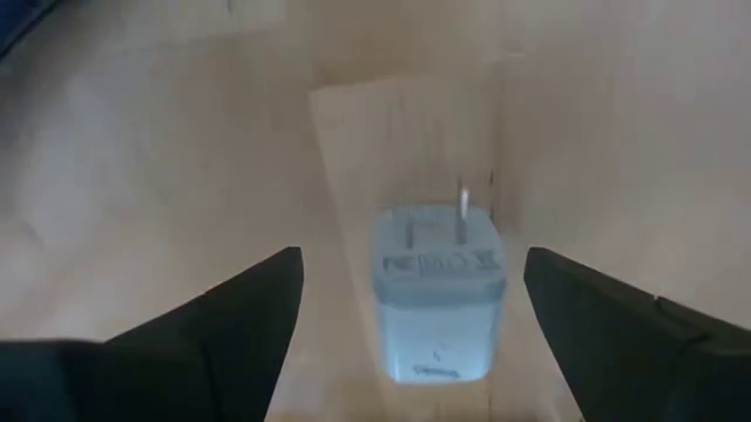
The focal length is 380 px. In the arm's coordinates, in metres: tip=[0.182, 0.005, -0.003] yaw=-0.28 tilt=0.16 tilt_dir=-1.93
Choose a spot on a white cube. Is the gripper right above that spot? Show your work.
White cube: pixel (437, 307)
Where the gripper would land: (411, 274)
Gap right in the image ≈ 0.007 m
Gap up in the image ≈ -0.001 m
Image right, in the arm's axes = (cos(yaw), sin(yaw)) = (cos(-0.28), sin(-0.28)) = (0.961, -0.276)
Image up, in the arm's axes = (-sin(yaw), cos(yaw)) = (0.276, 0.961)
Move = gap right × image right + gap up × image up = 0.007 × (0.961, -0.276) + (-0.001) × (0.276, 0.961) = (0.006, -0.003) m
New position = tip + move = (0.182, 0.005) + (0.006, -0.003) = (0.188, 0.002) m
Distance to move = √(0.006² + (-0.003)²) = 0.007 m
Lined up (within 0.02 m)? 0.007 < 0.02, so yes
